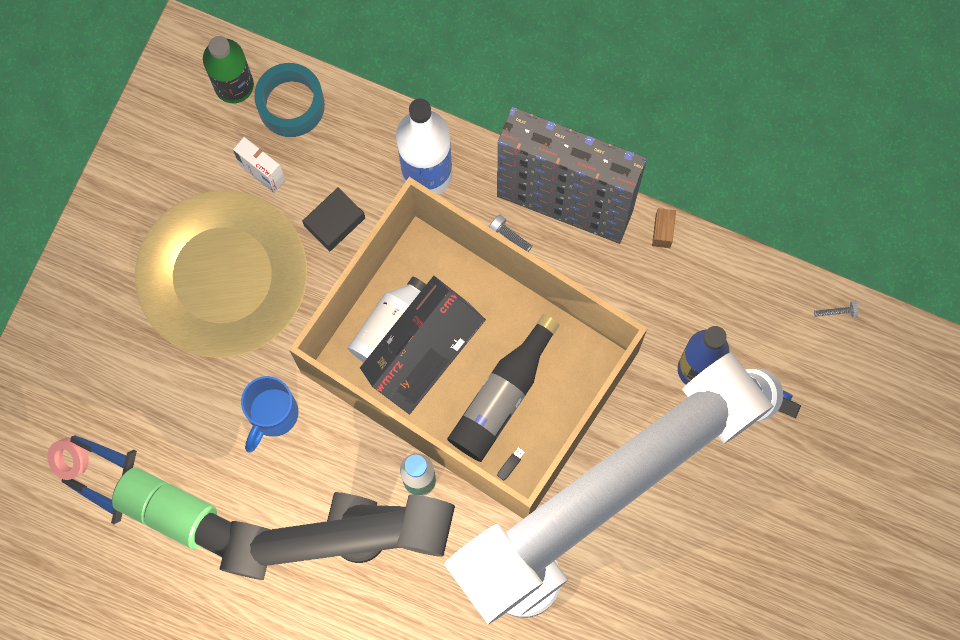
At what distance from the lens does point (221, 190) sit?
9.436 feet

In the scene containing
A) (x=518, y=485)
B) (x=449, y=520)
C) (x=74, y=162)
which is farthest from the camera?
(x=74, y=162)

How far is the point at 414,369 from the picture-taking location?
8.752 feet

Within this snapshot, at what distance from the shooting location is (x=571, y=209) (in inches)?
110.02

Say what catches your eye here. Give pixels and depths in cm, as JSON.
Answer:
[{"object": "mug", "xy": [268, 409], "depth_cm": 281.5}, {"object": "plate", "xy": [221, 274], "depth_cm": 286.0}]

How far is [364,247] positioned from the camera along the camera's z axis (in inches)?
106.14

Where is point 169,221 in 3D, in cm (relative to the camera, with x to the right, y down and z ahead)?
(-46.5, -14.7, 286.8)

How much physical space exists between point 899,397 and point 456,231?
2.281ft

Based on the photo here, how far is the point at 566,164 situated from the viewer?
2.61 metres

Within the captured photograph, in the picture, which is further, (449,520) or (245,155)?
(245,155)

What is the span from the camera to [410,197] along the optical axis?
2766 millimetres

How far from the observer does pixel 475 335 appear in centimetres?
283.9

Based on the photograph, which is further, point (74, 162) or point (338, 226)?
point (74, 162)

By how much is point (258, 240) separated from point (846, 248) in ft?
4.14

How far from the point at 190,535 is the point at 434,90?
1386mm

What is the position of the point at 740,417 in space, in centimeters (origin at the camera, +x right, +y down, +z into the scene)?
(33.0, 12.3, 242.7)

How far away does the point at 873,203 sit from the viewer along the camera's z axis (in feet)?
11.90

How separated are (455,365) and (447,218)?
22.3cm
